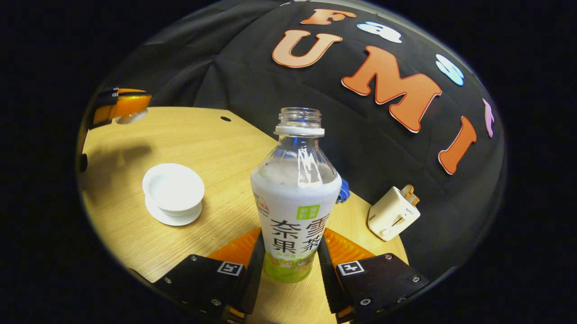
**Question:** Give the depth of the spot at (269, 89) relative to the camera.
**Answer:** ~0.543 metres.

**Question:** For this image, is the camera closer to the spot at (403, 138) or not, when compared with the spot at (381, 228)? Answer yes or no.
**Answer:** No.

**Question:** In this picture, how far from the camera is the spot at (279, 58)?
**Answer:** ~0.463 metres.

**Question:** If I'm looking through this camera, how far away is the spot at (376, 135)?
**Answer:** ~0.420 metres.

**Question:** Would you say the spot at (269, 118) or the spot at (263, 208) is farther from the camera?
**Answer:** The spot at (269, 118).

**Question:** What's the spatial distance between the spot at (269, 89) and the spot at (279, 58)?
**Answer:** ~0.180 metres.

